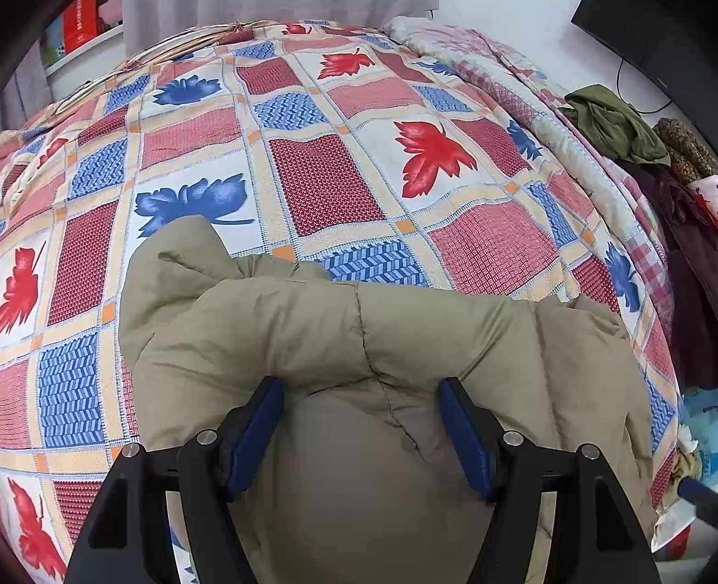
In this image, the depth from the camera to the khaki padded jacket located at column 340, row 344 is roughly 11.7 cm.
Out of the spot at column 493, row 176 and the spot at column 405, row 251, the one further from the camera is the spot at column 493, row 176.
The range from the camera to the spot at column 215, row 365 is 10.4 cm.
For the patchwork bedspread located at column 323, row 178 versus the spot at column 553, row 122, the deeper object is the spot at column 553, row 122.
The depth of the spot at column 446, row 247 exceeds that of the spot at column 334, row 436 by 14.7 cm.
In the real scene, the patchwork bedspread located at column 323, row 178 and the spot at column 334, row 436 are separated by 25.6 cm, point to point.
